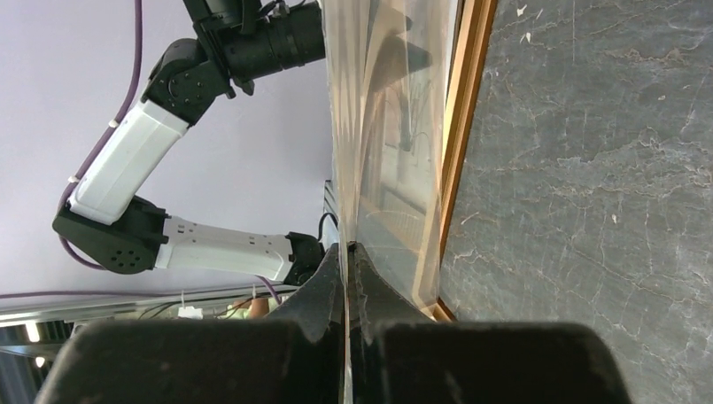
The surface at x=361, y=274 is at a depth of 105 mm.
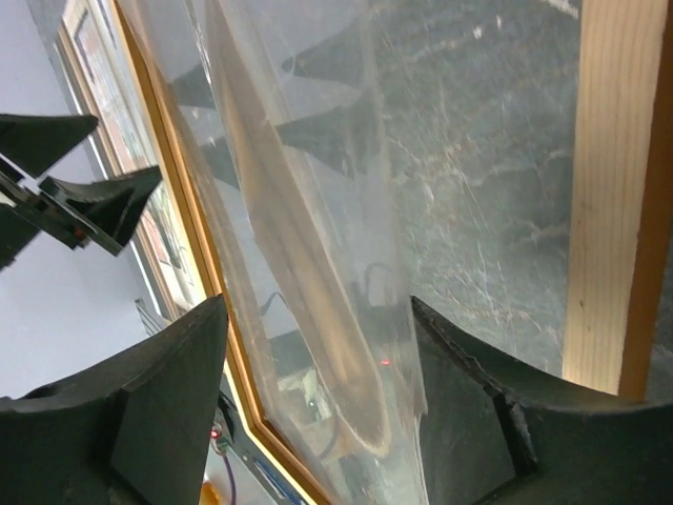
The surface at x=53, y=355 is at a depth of 820 mm.
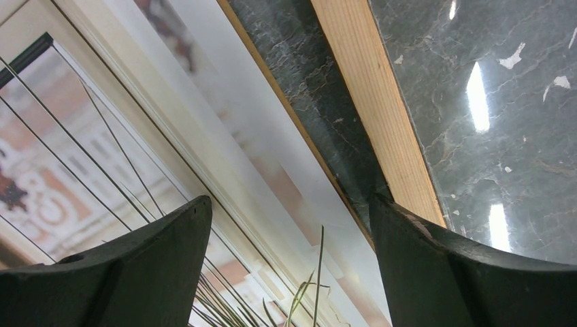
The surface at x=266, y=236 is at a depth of 160 mm.
